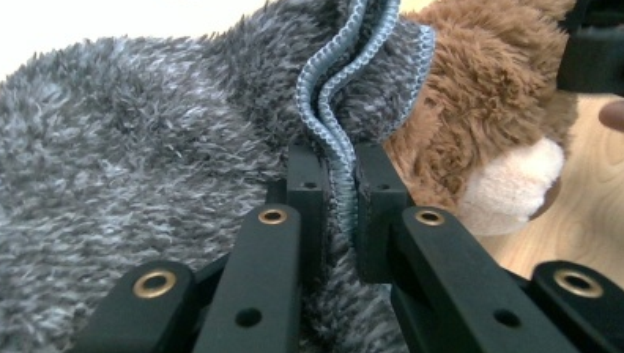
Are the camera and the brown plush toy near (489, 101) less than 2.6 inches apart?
No

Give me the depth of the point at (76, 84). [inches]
5.3

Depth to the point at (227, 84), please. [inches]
5.2

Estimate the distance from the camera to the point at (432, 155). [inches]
5.7

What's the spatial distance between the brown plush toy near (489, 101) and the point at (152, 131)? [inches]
5.6

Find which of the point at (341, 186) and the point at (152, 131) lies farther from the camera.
point at (152, 131)

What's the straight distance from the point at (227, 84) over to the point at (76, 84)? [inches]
2.4

